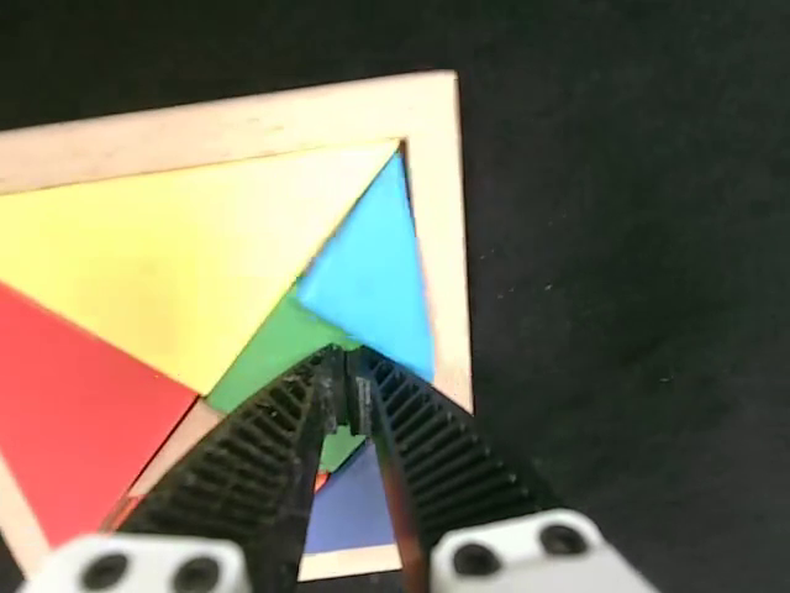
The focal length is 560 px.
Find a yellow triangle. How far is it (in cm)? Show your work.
Position in the image: (170, 264)
Endpoints: (192, 170), (221, 374)
Size in pixels = √((221 − 192)² + (374 − 170)²) = 206 px
True size ≈ 4.5 cm
Distance from the camera = focal length × true size ÷ size in pixels = 560 × 4.5 ÷ 206 = 12.2 cm
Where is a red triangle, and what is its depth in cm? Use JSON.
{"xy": [89, 413], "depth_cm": 12.7}
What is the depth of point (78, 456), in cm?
13.2
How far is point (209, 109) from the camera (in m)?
0.103
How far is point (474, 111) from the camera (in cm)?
11.3
